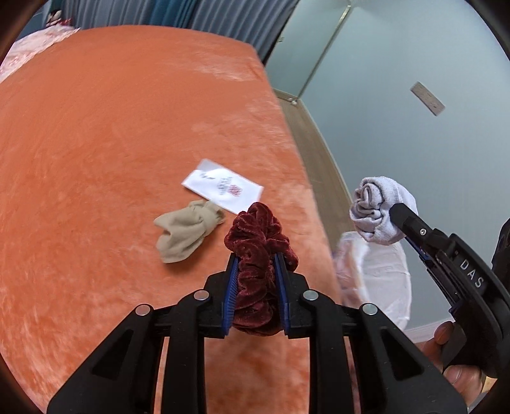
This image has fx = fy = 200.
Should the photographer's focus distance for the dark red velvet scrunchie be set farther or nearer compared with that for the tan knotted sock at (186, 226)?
nearer
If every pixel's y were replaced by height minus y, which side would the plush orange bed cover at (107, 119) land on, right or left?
left
